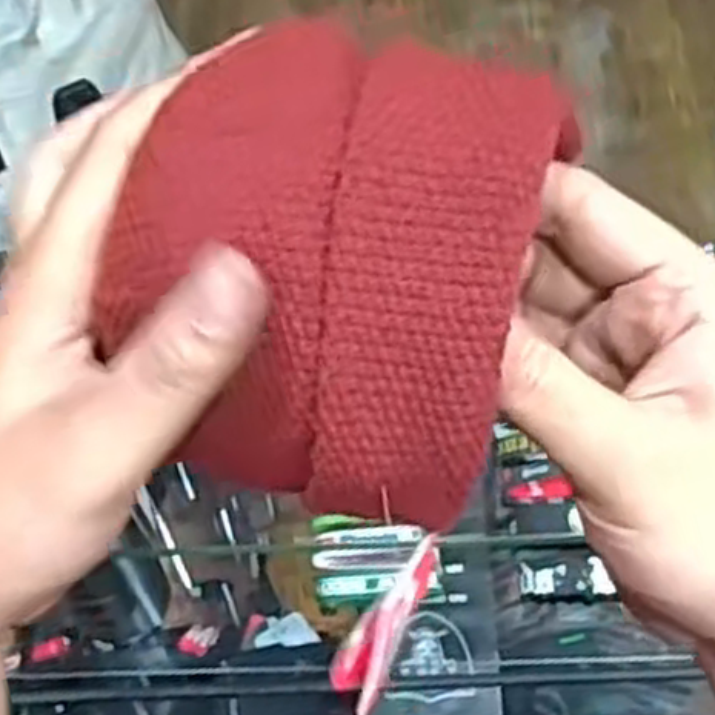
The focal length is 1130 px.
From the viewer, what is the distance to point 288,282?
28.0 centimetres

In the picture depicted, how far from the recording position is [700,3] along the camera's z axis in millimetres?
2465

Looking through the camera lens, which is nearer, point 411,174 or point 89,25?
point 411,174

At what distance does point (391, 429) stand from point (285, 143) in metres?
0.076

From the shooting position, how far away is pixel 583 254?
32.6 centimetres

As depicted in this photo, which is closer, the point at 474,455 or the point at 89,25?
the point at 474,455

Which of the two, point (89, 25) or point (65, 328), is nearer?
point (65, 328)

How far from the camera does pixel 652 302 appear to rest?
318mm

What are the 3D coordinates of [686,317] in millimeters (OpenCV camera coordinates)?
(91, -11, 313)

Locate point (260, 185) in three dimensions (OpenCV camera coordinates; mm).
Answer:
(-24, -42, 286)

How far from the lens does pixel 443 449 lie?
291mm

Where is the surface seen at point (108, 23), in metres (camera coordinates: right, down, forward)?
(-0.420, -0.558, 1.981)

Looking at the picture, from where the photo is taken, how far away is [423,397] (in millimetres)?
285

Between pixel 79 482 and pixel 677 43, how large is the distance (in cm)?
241.1

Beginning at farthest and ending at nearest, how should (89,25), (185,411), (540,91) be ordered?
(89,25) > (540,91) > (185,411)

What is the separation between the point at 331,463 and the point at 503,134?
93 millimetres

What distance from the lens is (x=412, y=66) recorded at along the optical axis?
305 millimetres

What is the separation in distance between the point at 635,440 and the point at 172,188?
0.448 ft

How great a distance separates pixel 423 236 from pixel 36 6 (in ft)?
5.863

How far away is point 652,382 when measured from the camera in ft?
1.027

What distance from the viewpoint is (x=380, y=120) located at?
0.940 feet

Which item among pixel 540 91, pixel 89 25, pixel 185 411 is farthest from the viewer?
pixel 89 25
